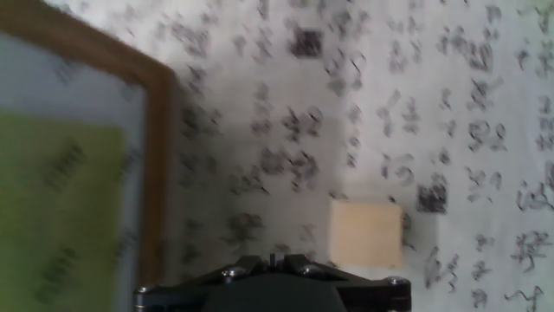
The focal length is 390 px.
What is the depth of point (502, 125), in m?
0.418
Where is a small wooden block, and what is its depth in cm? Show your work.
Location: (366, 224)
Edge pixels: (330, 232), (401, 236)
Span in pixels = sqrt((401 - 330)^2 + (236 - 232)^2) = 71 px
Physical span: about 6.4 cm
Depth = focal length * physical span / span in pixels = 390 * 6.4 / 71 = 35.2 cm
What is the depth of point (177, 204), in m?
0.412
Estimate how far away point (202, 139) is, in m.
0.415
